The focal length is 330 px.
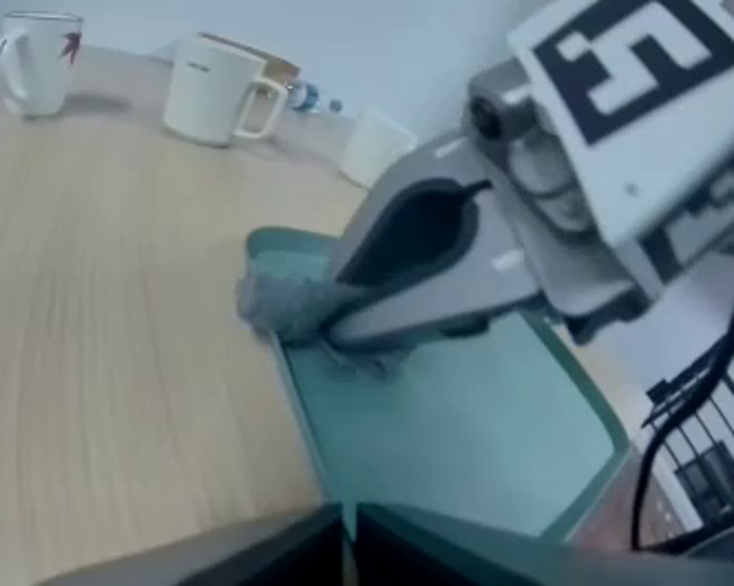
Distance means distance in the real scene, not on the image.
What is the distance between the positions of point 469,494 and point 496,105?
0.558 ft

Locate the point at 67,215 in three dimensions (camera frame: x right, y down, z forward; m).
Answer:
(-0.172, -0.052, 0.151)

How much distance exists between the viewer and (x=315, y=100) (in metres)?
0.714

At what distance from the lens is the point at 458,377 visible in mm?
223

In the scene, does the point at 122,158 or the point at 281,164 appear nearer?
the point at 122,158

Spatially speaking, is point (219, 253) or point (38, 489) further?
point (219, 253)

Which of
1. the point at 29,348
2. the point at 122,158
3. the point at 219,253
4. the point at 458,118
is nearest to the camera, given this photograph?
the point at 29,348

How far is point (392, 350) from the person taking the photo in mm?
162

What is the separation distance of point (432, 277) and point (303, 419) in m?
0.079

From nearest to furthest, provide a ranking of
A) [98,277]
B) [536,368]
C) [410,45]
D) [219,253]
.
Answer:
[98,277]
[219,253]
[536,368]
[410,45]

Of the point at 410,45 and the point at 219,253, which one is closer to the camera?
the point at 219,253

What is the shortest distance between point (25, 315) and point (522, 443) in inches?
11.29

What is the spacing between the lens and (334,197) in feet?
1.223

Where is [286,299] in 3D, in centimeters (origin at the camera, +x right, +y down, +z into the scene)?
(-3.4, 0.2, 13.8)

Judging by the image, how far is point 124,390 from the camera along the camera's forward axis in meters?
0.102

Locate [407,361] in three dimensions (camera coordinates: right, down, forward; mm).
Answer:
(26, 43, 205)

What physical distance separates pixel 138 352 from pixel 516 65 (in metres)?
0.184

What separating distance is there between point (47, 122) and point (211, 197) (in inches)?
7.51

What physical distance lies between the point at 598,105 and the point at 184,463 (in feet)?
0.568

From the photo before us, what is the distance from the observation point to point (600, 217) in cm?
7.9

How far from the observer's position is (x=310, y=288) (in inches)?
5.70

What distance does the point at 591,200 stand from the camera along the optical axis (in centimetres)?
8.1

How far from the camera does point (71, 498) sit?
65mm
